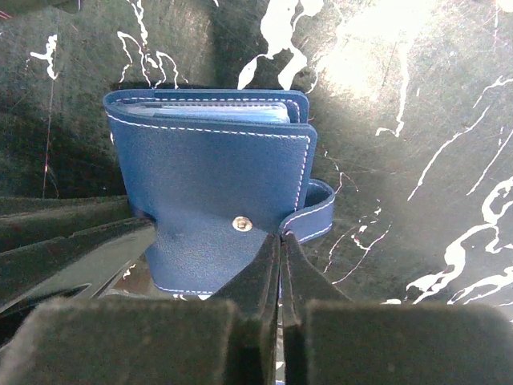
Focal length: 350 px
> How much farther forward along the tool axis is the wallet at column 215, row 146 than the fingertips?
1.1 cm
> So if I just push forward from here, do I pass within 2 cm of the wallet at column 215, row 146? (Y/N)
N
